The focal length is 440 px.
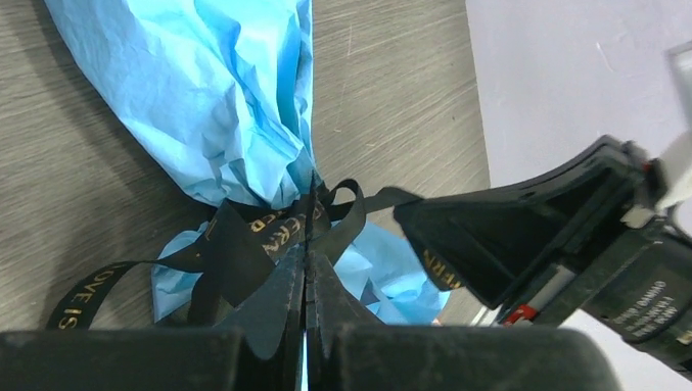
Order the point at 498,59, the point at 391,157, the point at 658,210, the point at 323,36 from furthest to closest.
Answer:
the point at 498,59, the point at 391,157, the point at 323,36, the point at 658,210

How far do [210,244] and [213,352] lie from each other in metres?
0.178

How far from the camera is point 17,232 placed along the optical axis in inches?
8.12

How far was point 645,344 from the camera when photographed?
0.218m

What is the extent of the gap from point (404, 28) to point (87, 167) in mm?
341

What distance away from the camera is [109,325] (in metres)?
0.242

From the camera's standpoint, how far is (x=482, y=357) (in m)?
0.033

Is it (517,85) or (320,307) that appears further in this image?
(517,85)

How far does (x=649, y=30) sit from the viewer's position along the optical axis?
0.498 m

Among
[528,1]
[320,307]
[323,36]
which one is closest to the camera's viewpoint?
[320,307]

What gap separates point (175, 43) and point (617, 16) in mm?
506

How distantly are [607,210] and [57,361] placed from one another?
22.5 cm

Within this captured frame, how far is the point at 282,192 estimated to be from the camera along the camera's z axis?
23.8cm

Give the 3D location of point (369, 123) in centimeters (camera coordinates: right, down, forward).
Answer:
(2.1, -6.8, 42.0)

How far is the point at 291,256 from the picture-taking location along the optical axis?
131 millimetres

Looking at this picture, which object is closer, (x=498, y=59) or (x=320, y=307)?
(x=320, y=307)

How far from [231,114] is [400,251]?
16.5cm

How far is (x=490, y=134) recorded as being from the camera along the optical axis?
65.9 centimetres

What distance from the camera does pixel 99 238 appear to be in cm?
23.7

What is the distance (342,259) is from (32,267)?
6.41 inches

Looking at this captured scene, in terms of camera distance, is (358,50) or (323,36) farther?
(358,50)

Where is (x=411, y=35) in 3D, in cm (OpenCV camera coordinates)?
(6.7, -16.7, 46.8)

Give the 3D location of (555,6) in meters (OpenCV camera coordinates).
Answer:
(0.242, -0.220, 0.534)
